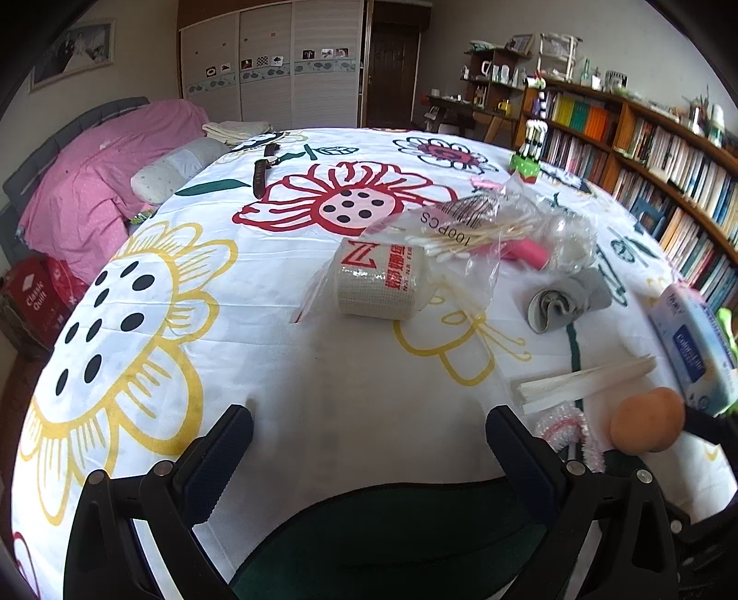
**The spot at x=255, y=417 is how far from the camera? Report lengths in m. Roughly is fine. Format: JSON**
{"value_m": 0.11}

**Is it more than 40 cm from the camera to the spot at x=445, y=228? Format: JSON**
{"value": false}

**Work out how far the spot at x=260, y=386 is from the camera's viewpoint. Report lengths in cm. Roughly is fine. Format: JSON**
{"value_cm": 12}

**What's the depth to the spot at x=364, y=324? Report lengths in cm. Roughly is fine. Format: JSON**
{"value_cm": 15}

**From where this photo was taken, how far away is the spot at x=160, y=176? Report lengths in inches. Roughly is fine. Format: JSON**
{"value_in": 35}

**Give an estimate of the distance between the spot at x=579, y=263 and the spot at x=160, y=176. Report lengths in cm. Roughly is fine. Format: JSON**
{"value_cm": 147}

